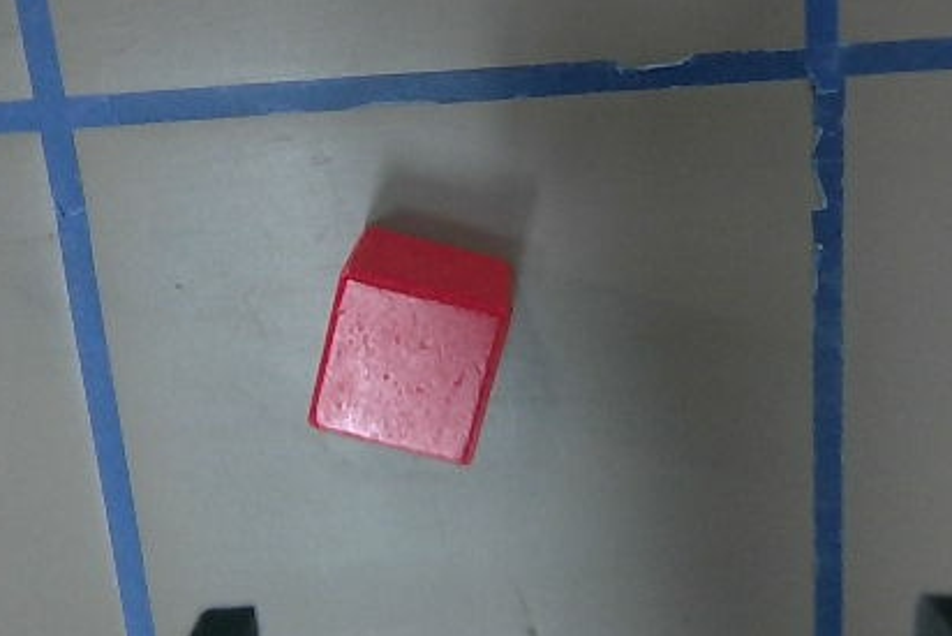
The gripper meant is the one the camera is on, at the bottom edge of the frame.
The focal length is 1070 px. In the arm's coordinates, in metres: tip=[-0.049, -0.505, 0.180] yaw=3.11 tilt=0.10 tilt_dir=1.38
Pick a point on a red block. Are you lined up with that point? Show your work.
Red block: pixel (421, 315)
Spot straight below the gripper: (547, 294)
Gap right in the picture ≈ -0.035 m
Gap up in the picture ≈ 0.008 m
Picture right, in the arm's axes = (cos(yaw), sin(yaw)) = (cos(3.11), sin(3.11)) = (-1.000, 0.032)
Picture up, in the arm's axes = (-sin(yaw), cos(yaw)) = (-0.032, -1.000)
Move = gap right · picture right + gap up · picture up = -0.035 · (-1.000, 0.032) + 0.008 · (-0.032, -1.000) = (0.035, -0.009) m
Goal = tip + move = (-0.049, -0.505) + (0.035, -0.009) = (-0.014, -0.514) m
Length of the move = √(0.035² + (-0.009)²) = 0.036 m
Lined up (within 0.02 m)? 0.036 ≥ 0.02, so no
